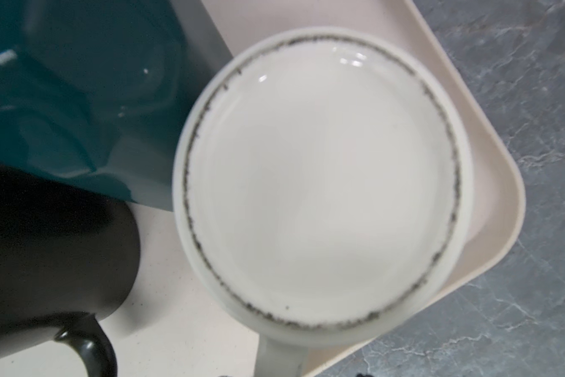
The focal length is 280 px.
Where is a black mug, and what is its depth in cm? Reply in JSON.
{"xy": [19, 249], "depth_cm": 9.7}
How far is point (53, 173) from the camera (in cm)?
7.7
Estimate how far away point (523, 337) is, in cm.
14.5
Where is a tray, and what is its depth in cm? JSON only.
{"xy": [179, 344], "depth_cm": 15.9}
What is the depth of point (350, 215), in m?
0.072
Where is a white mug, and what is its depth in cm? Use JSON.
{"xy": [323, 183], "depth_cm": 7.3}
